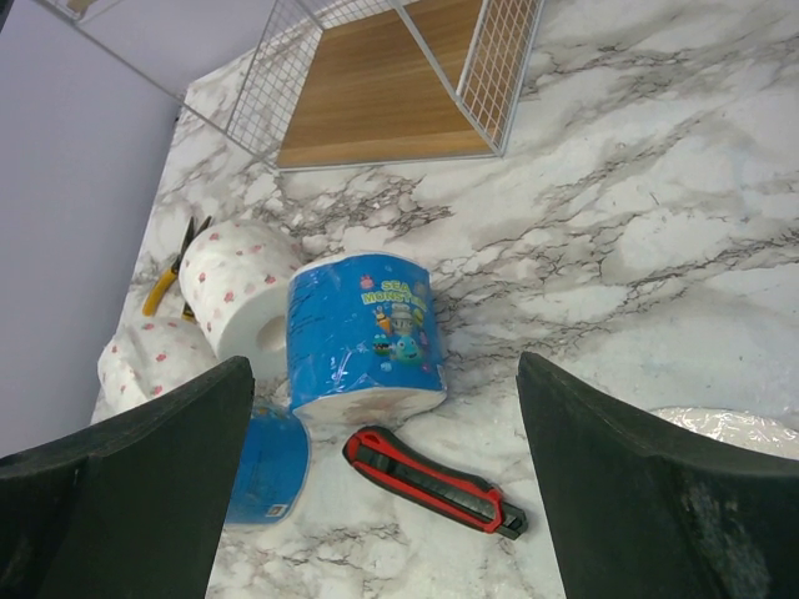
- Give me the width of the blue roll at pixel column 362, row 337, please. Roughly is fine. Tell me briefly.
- Just about 107 millimeters.
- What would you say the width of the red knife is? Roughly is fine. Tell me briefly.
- Maybe 32 millimeters.
